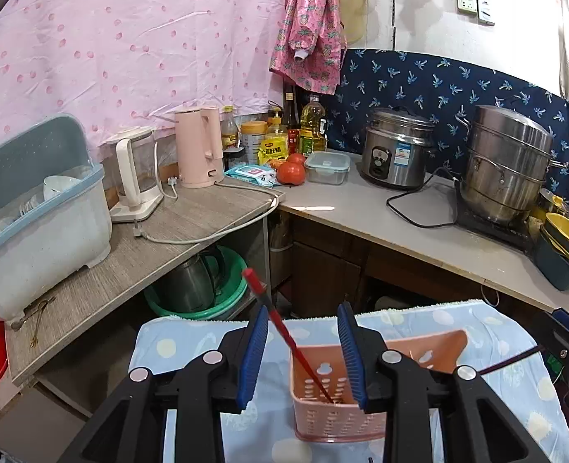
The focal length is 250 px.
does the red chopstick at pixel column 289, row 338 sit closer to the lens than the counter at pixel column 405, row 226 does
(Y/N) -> Y
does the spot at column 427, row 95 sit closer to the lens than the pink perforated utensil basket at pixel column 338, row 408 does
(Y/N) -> N
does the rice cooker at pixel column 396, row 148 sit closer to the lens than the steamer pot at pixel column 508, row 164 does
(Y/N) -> N
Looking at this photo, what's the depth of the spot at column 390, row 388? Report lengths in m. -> roughly 0.060 metres
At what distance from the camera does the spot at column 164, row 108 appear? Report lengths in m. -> roughly 0.675 metres
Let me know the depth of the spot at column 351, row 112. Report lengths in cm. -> roughly 106.0 centimetres
